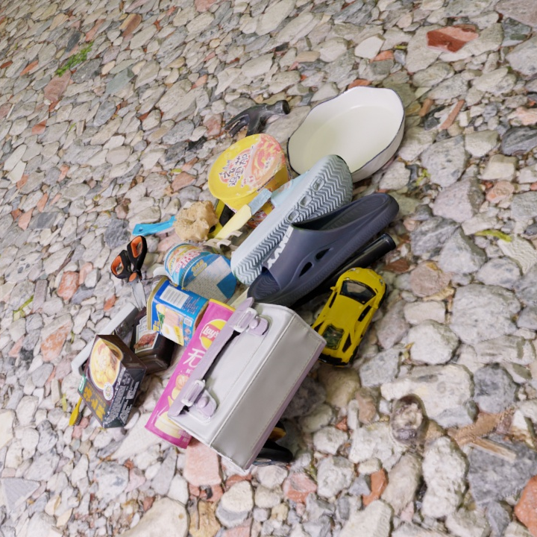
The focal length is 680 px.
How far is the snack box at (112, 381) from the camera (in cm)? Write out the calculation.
Edges: (128, 346), (100, 423)
Actual size parallel to the image plane ≈ 13.2 cm
Size in the image = sqrt((128 - 100)^2 + (423 - 346)^2) = 82 px
Distance from the camera = focal length * actual size / size in the image = 680 * 13.2 / 82 = 109.5 cm
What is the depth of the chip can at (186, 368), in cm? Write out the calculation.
Edges: (230, 305), (165, 441)
Actual size parallel to the image plane ≈ 21.7 cm
Size in the image = sqrt((230 - 165)^2 + (441 - 305)^2) = 151 px
Distance from the camera = focal length * actual size / size in the image = 680 * 21.7 / 151 = 97.7 cm
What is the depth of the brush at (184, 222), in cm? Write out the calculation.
Edges: (134, 234), (213, 204)
Actual size parallel to the image plane ≈ 15.7 cm
Size in the image = sqrt((213 - 134)^2 + (234 - 204)^2) = 85 px
Distance from the camera = focal length * actual size / size in the image = 680 * 15.7 / 85 = 125.6 cm
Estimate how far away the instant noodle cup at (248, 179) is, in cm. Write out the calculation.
Edges: (252, 134), (252, 226)
Actual size parallel to the image plane ≈ 15.4 cm
Size in the image = 226 - 134 = 92 px
Distance from the camera = focal length * actual size / size in the image = 680 * 15.4 / 92 = 113.8 cm
